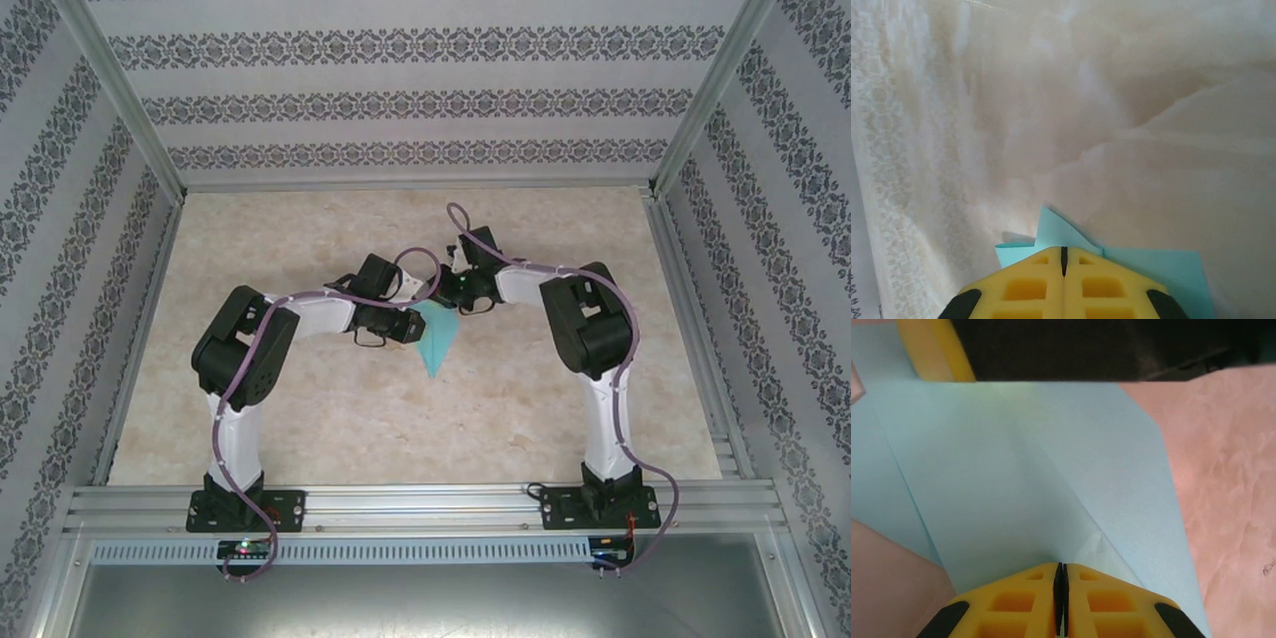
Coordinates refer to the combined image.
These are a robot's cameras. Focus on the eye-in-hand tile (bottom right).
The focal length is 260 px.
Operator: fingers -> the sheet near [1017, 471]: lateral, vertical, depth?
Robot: 1.6 centimetres to the left, then 3.4 centimetres up, then 1.5 centimetres forward
